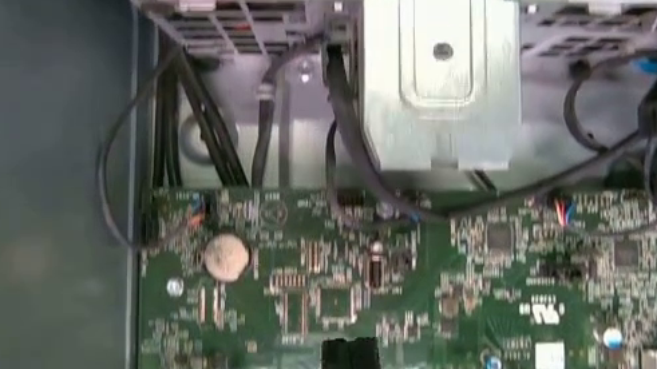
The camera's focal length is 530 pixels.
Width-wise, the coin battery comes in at 0.021 m.
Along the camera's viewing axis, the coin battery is 0.235 m out.
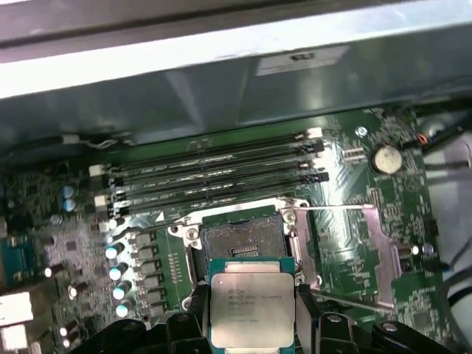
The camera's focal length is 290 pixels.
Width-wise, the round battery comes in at 0.023 m.
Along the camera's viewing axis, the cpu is 0.151 m out.
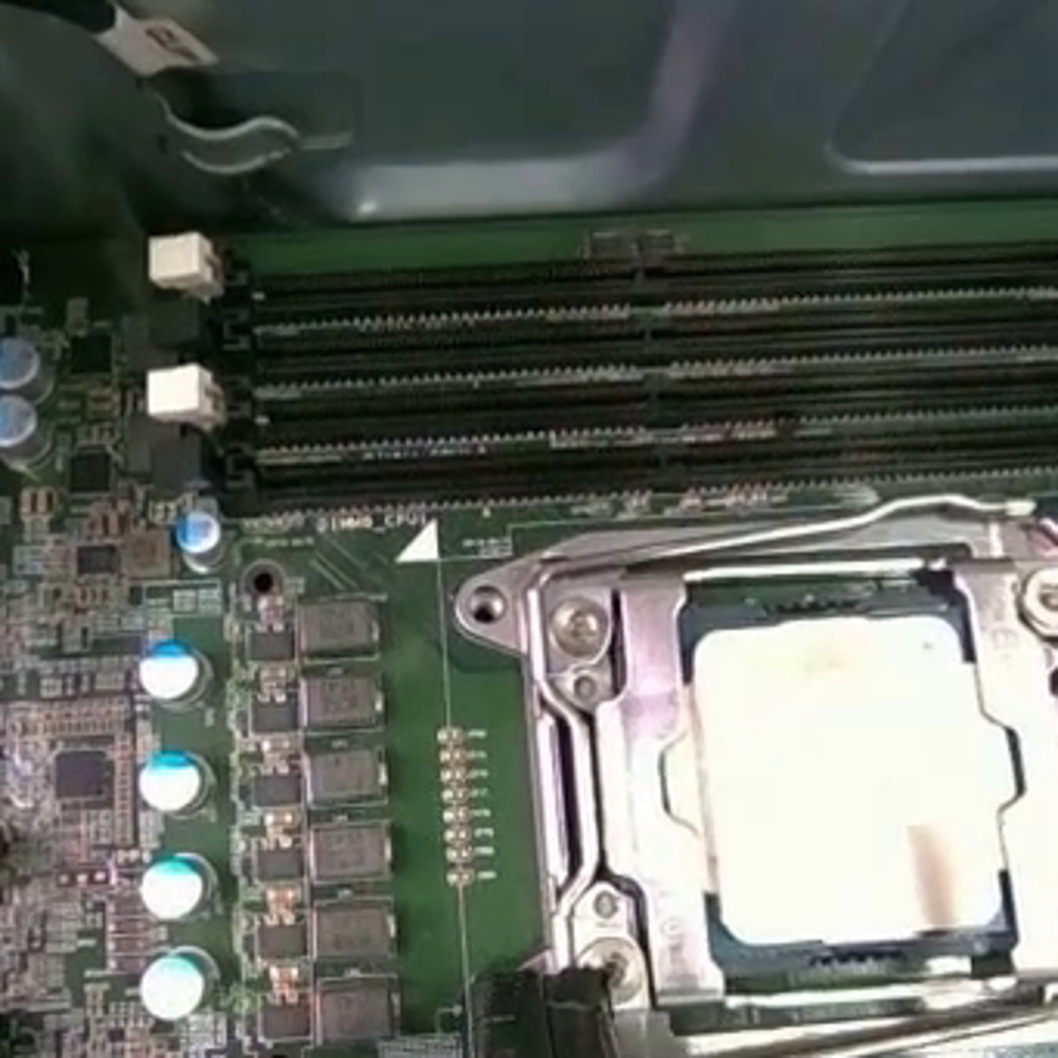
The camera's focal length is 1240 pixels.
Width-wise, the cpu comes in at 0.049 m.
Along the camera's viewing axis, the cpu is 0.169 m out.
